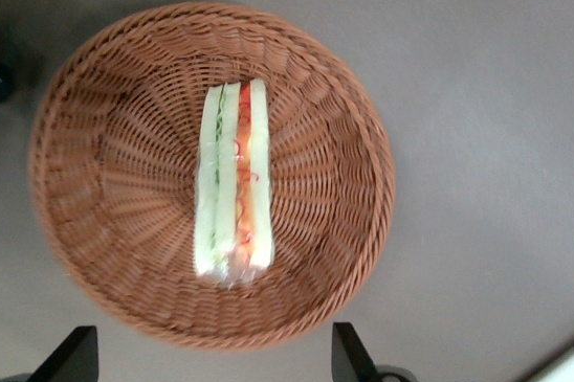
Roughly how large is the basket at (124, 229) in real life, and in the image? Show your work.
Actual size: about 29.6 cm
Edges: (56, 74), (367, 277)
Apparent size = sqrt((367 - 56)^2 + (277 - 74)^2) = 371 px
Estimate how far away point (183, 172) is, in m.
0.368
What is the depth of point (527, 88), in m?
0.345
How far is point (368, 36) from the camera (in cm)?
34.0
